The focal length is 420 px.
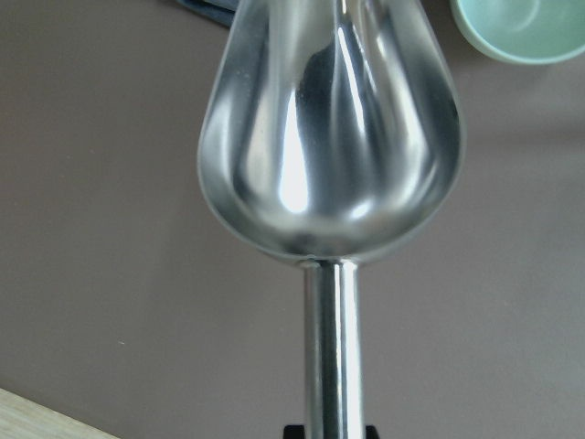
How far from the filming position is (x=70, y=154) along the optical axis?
39.4 cm

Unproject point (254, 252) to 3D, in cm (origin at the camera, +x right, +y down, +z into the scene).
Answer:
(-3.6, 3.3, 39.6)

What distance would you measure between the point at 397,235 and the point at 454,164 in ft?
0.153

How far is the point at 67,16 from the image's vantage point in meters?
0.383

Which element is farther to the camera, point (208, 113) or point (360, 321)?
point (360, 321)

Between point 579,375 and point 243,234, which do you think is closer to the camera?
point 243,234

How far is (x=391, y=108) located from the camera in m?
0.137

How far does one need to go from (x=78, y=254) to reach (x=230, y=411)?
0.210 meters

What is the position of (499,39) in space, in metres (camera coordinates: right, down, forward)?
(0.182, -0.157, 0.370)

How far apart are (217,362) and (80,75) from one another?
29.7 centimetres

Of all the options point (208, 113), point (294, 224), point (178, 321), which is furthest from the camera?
point (178, 321)

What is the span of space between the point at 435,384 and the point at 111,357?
0.314 metres

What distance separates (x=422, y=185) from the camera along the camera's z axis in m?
0.139

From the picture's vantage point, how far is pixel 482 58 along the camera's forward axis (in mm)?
375

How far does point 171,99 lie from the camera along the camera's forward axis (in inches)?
15.20

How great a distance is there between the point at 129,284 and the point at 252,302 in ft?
0.392

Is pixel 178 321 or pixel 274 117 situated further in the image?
pixel 178 321

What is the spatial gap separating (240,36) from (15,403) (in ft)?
1.410

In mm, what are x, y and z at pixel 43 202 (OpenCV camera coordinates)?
(-237, -15, 400)

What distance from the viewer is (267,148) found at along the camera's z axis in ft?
0.434

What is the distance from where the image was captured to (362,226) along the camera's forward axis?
0.129 m

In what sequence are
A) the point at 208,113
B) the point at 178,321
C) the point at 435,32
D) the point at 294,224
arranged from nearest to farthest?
the point at 294,224, the point at 208,113, the point at 435,32, the point at 178,321

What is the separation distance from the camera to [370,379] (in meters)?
0.403
